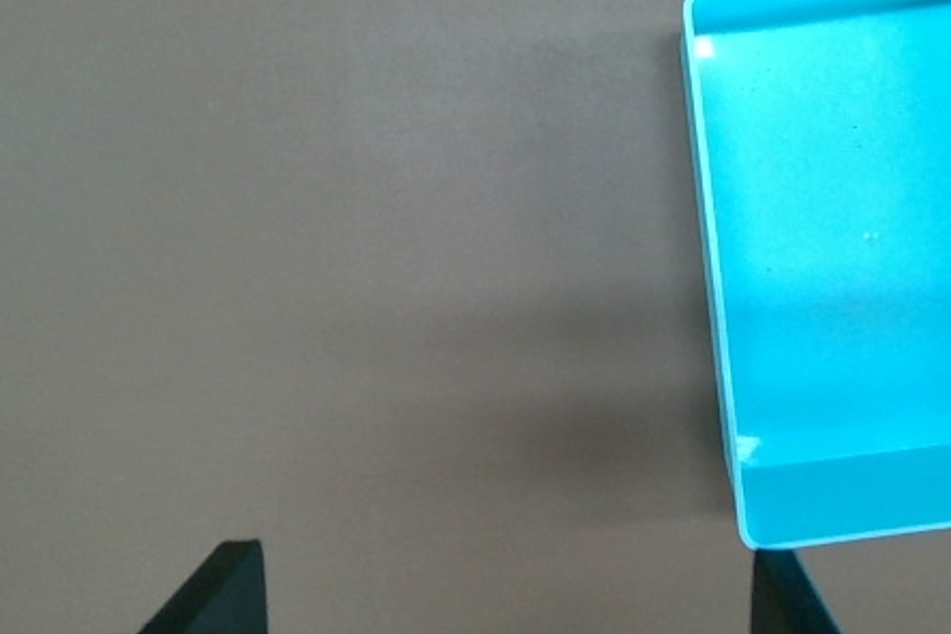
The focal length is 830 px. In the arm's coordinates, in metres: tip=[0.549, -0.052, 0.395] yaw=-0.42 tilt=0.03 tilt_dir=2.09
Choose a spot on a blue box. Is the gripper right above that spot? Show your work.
Blue box: at (864, 243)
Going straight down, the gripper lands at: (564, 298)
Gap right in the picture ≈ 0.200 m
Gap up in the picture ≈ 0.035 m
Picture right, in the arm's axes = (cos(yaw), sin(yaw)) = (cos(-0.42), sin(-0.42)) = (0.913, -0.408)
Picture up, in the arm's axes = (-sin(yaw), cos(yaw)) = (0.408, 0.913)
Move = gap right * picture right + gap up * picture up = 0.200 * (0.913, -0.408) + 0.035 * (0.408, 0.913) = (0.197, -0.050) m
Goal = tip + move = (0.549, -0.052) + (0.197, -0.050) = (0.746, -0.102) m
Length of the move = sqrt(0.197^2 + (-0.050)^2) = 0.203 m
Lined up (within 0.02 m)? 0.203 >= 0.02, so no
